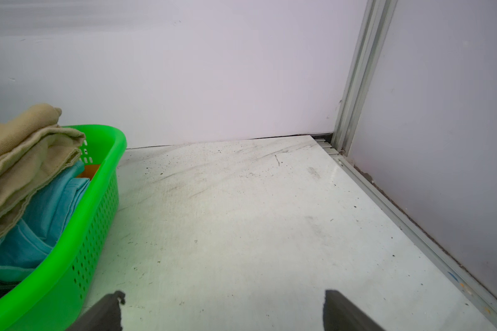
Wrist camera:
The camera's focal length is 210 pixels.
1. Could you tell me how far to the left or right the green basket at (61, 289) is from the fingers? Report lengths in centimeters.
left by 12.3cm
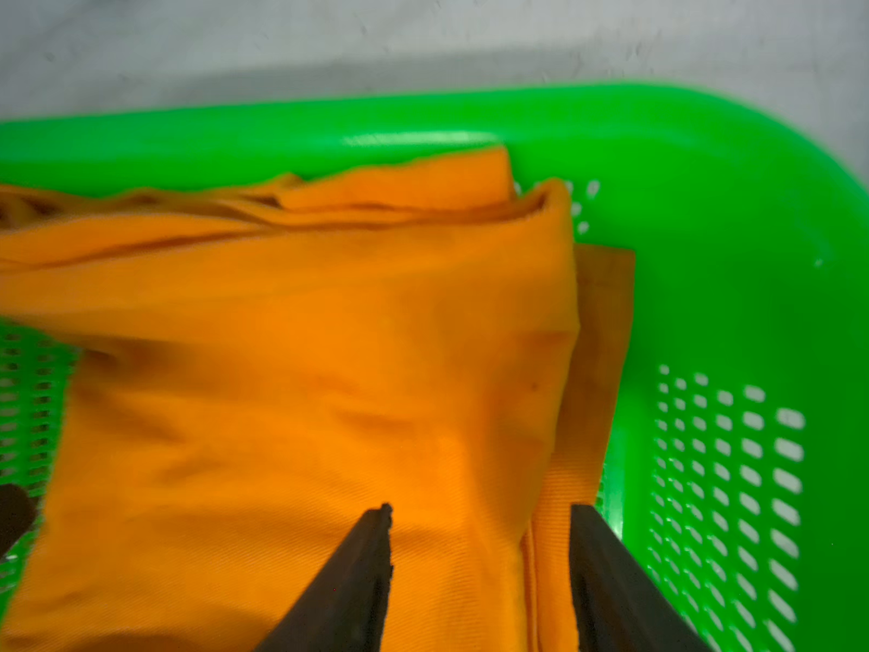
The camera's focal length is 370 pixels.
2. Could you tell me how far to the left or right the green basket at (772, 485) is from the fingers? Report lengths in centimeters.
right by 8.8cm
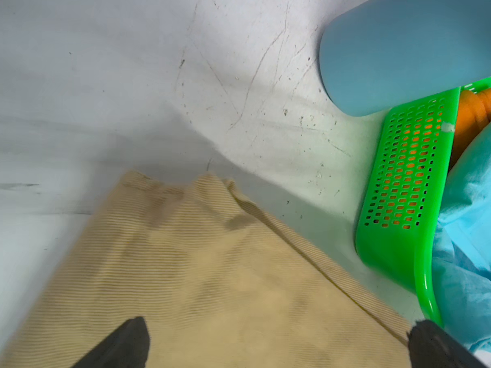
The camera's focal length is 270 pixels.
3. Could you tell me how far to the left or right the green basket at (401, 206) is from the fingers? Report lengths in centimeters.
right by 11.1cm
